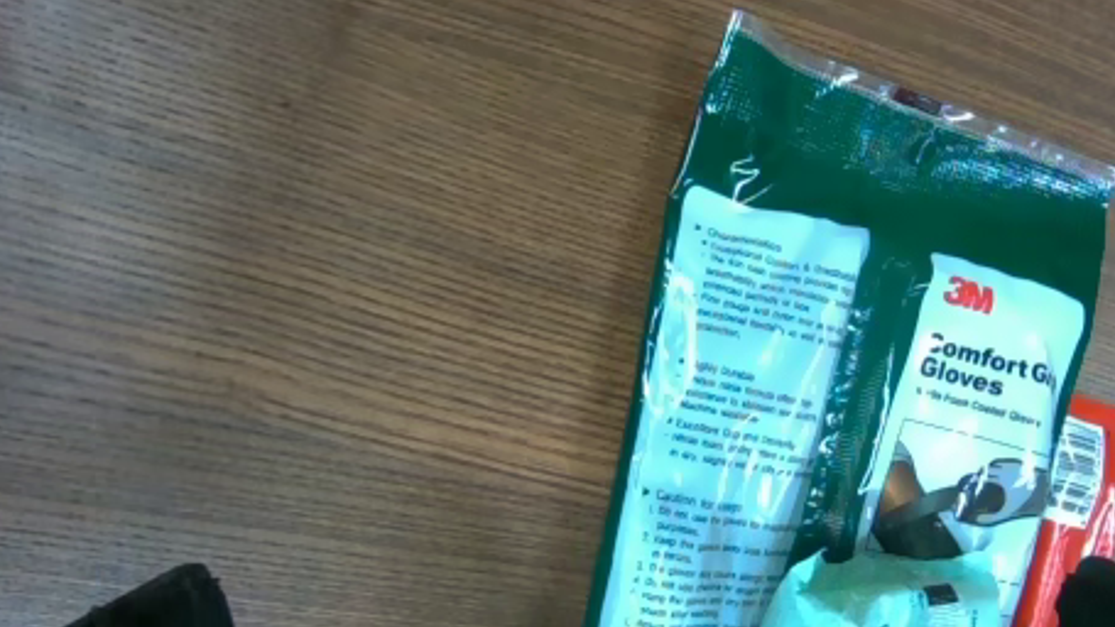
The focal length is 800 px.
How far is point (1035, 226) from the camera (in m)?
0.230
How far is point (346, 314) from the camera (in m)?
0.193
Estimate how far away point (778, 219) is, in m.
0.206
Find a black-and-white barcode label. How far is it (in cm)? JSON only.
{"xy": [1081, 439], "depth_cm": 23.9}
